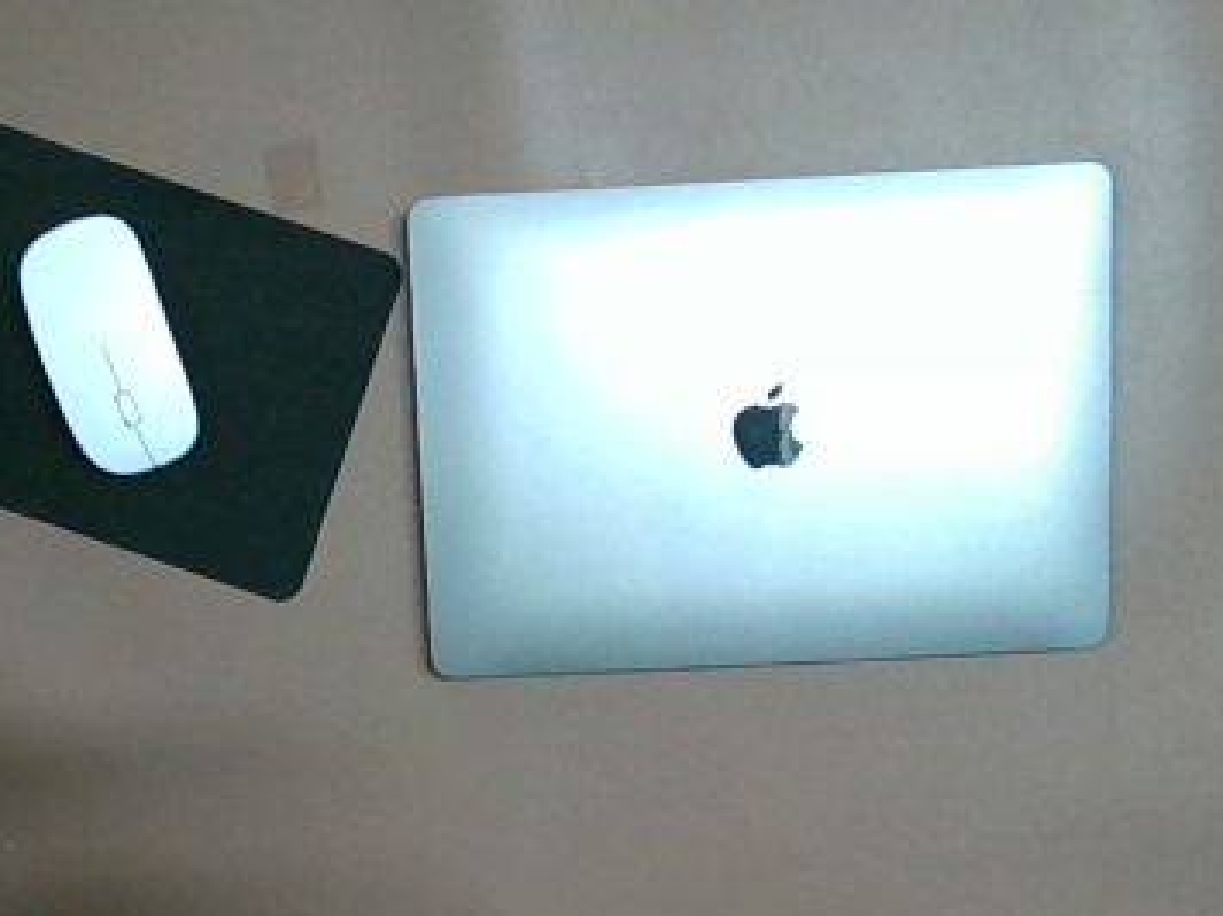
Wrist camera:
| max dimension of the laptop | 30.3 centimeters |
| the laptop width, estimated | 20.9 centimeters |
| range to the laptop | 58.5 centimeters |
